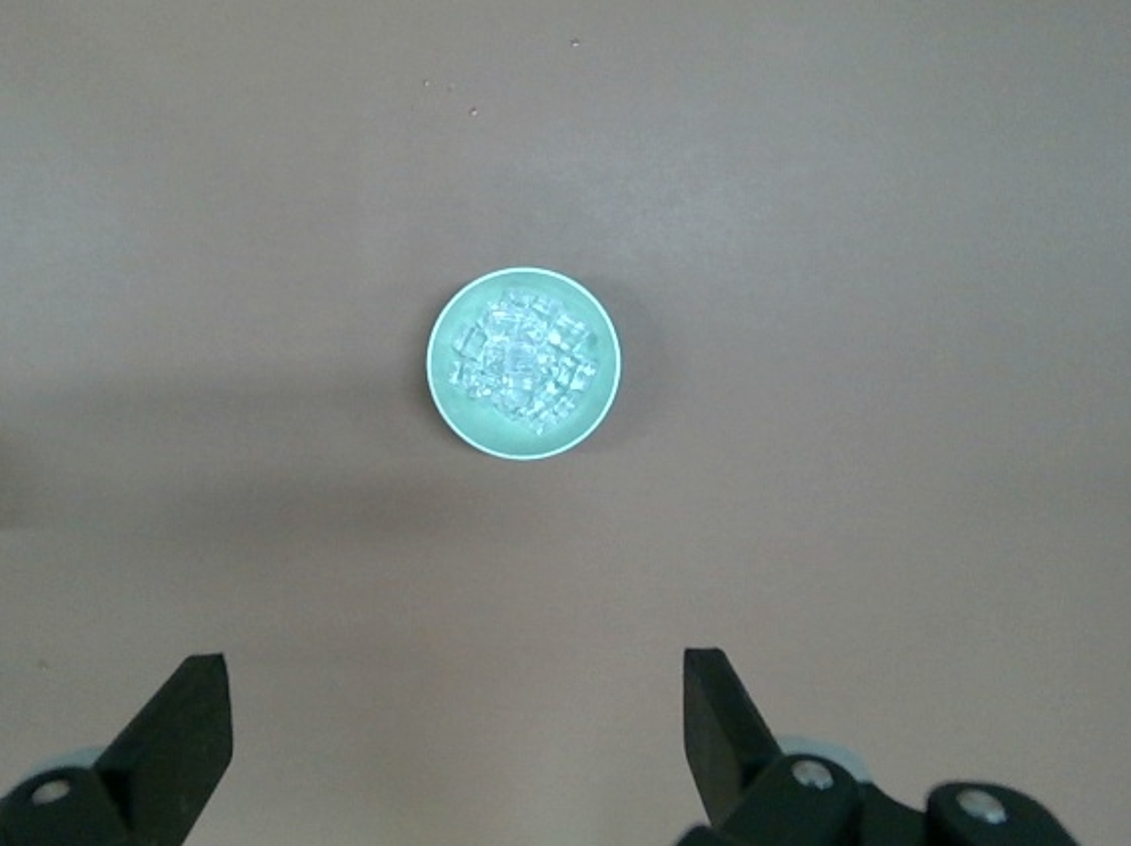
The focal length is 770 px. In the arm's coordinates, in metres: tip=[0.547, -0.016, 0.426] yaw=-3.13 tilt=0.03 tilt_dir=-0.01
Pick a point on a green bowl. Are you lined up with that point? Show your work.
Green bowl: at (474, 420)
Spot straight below the gripper: (503, 401)
Error right in the picture ≈ -0.021 m
Error up in the picture ≈ -0.013 m
Picture right, in the arm's axes = (cos(yaw), sin(yaw)) = (cos(-3.13), sin(-3.13)) = (-1.000, -0.012)
Picture up, in the arm's axes = (-sin(yaw), cos(yaw)) = (0.012, -1.000)
Move = error right × picture right + error up × picture up = -0.021 × (-1.000, -0.012) + (-0.013) × (0.012, -1.000) = (0.021, 0.013) m
New position = tip + move = (0.547, -0.016) + (0.021, 0.013) = (0.568, -0.003) m
Length of the move = √(0.021² + 0.013²) = 0.025 m
Lined up (within 0.02 m)? 0.025 ≥ 0.02, so no
